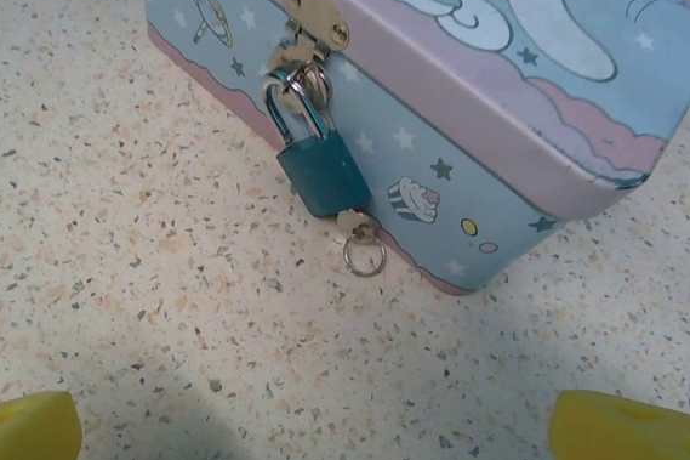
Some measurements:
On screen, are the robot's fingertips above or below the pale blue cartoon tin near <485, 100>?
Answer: Below
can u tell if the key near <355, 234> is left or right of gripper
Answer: Right
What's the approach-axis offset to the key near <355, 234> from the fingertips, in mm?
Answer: Approx. 82 mm
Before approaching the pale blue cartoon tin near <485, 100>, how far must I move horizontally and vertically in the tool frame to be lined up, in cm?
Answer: 3.9 cm right and 5.3 cm up
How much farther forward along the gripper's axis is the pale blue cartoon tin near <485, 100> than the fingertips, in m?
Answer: Approx. 0.041 m
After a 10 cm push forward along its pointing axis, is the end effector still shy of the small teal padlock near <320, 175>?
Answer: No
